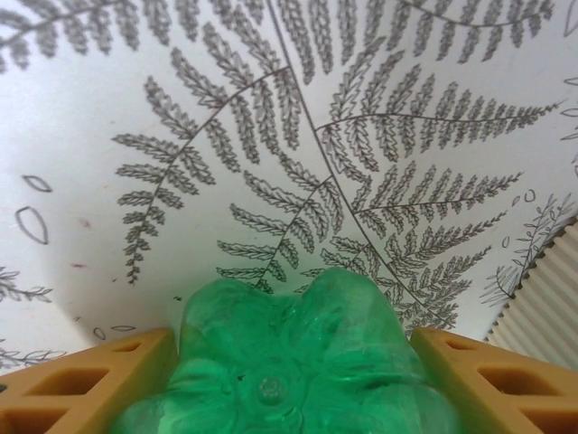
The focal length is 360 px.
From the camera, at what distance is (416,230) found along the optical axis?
3.65 inches

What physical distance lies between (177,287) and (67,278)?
0.88 inches

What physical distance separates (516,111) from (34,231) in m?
0.101

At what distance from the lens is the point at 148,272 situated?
0.078 meters

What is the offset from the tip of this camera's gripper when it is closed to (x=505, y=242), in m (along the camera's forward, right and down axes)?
(0.013, 0.064, -0.026)

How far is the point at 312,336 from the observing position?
0.073m

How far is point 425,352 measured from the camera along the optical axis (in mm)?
82

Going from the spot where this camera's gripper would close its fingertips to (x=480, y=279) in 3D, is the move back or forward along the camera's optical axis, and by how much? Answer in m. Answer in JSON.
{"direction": "forward", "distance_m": 0.022}

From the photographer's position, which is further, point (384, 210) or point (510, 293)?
point (510, 293)

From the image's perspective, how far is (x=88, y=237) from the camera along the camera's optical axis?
0.226 feet

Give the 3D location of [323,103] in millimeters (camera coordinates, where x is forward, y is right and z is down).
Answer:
(65, 6, -21)

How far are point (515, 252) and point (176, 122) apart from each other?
0.353 feet

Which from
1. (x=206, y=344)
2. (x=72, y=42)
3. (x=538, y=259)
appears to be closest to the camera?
(x=72, y=42)

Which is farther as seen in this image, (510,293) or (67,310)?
(510,293)

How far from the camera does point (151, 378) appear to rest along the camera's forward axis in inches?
3.08

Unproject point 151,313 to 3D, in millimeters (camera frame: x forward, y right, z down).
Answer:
(86, -34, 23)

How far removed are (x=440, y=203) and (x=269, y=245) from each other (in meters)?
0.044

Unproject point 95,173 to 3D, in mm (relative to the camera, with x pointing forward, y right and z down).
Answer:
(62, -34, -7)

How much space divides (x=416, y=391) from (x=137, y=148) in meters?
0.066

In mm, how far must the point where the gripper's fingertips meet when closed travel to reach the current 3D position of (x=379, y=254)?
33

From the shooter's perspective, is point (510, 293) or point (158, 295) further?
point (510, 293)

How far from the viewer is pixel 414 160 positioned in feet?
0.257

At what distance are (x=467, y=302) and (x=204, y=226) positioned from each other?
0.097 metres

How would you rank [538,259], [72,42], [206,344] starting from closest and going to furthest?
1. [72,42]
2. [206,344]
3. [538,259]

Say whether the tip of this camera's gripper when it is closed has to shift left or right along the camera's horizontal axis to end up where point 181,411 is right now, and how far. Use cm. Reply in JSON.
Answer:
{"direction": "left", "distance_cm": 2.0}

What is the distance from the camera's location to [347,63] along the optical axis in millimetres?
62

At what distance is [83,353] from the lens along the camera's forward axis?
76 mm
